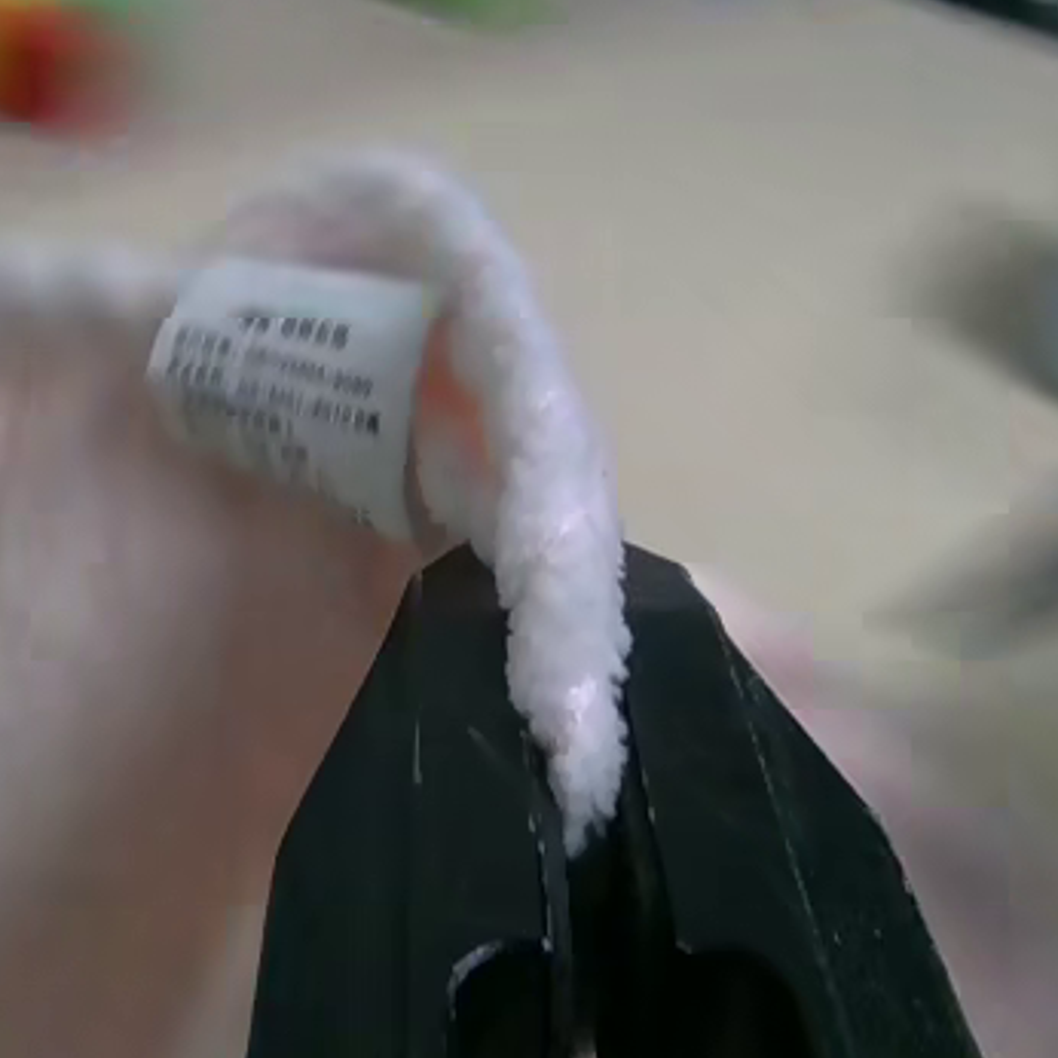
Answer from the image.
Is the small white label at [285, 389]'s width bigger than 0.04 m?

nope

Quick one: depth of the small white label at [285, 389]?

96 mm

